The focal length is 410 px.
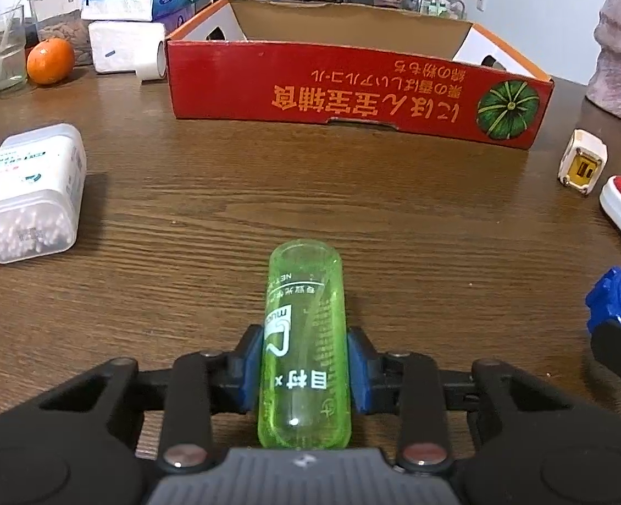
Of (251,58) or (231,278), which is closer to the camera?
(231,278)

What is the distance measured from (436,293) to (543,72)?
0.827 feet

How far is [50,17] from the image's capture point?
1.308ft

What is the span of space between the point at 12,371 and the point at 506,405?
0.648ft

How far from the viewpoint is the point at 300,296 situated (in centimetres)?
14.4

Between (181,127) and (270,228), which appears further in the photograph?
(181,127)

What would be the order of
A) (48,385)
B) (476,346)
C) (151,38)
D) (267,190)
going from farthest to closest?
(151,38)
(267,190)
(476,346)
(48,385)

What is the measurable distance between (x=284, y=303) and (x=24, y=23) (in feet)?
1.754

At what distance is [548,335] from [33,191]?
282mm

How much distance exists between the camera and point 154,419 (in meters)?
0.146

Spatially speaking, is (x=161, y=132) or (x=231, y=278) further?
(x=161, y=132)

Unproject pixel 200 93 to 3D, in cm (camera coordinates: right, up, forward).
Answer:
(-9.0, 12.9, 31.0)

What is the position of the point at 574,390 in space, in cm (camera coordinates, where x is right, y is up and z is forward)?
(13.0, -6.9, 16.4)

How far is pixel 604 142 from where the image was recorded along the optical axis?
390mm

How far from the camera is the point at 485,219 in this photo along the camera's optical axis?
256mm

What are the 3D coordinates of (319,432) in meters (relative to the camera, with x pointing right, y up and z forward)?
(0.003, -0.052, 0.111)

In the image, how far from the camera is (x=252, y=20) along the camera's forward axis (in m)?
0.463

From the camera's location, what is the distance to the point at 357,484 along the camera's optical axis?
0.054 m

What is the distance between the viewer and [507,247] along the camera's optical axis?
0.237 m

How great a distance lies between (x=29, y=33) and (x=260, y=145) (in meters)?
0.453

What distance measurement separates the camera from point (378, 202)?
0.856 feet

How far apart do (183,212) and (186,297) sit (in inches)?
2.68

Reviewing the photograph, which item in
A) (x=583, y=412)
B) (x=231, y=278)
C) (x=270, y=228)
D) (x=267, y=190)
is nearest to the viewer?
(x=583, y=412)
